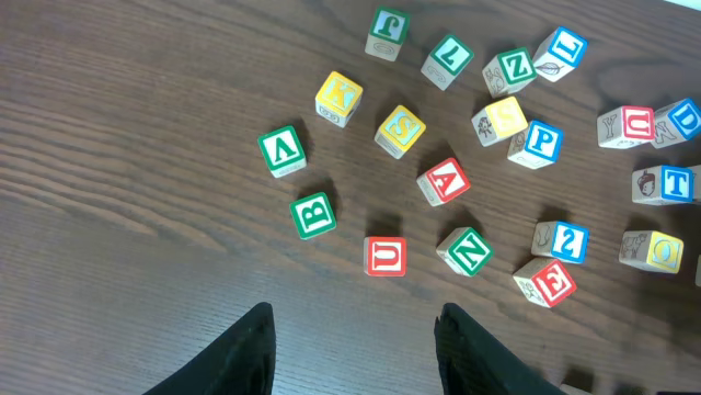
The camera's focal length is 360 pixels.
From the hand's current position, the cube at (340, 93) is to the left.
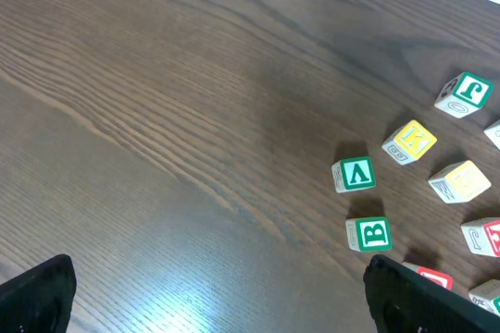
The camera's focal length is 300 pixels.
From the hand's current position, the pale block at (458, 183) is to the right.
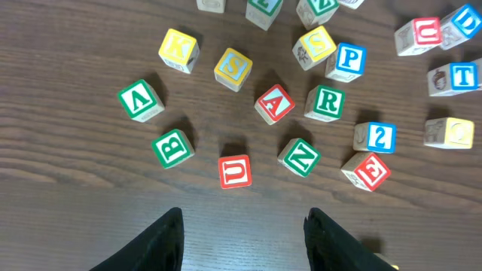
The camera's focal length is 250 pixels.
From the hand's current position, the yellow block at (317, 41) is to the right.
